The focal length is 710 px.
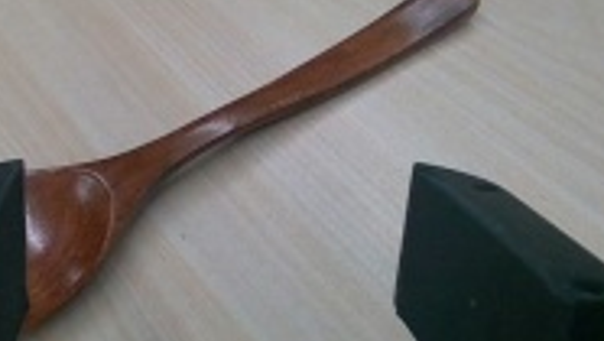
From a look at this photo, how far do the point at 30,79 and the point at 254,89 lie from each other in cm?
6.6

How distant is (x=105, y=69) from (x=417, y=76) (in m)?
0.088

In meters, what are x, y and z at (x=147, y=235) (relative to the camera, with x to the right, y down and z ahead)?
(-0.038, 0.016, 0.172)

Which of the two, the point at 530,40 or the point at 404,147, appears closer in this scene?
the point at 404,147

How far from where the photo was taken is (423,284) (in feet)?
0.333

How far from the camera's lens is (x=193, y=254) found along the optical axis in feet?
0.559

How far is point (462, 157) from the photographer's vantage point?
19.1 cm

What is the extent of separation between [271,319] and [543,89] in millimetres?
98

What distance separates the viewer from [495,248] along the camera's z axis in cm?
8.6

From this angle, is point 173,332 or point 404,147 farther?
point 404,147

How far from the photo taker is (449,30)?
215mm

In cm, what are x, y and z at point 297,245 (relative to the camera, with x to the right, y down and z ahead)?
(-0.2, 1.8, 17.3)

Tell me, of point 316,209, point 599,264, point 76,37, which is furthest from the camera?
point 76,37

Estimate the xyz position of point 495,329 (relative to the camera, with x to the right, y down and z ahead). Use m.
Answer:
(0.021, 0.018, 0.086)

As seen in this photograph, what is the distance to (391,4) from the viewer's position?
0.220m

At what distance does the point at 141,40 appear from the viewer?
20.8cm

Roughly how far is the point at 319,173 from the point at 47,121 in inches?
3.01

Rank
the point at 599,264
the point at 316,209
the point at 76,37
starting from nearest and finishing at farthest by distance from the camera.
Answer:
1. the point at 599,264
2. the point at 316,209
3. the point at 76,37

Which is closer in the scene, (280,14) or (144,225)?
(144,225)

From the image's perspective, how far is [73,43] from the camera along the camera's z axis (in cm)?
20.6

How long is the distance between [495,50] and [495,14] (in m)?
0.014

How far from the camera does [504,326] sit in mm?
84

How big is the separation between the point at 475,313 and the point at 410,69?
0.125 meters
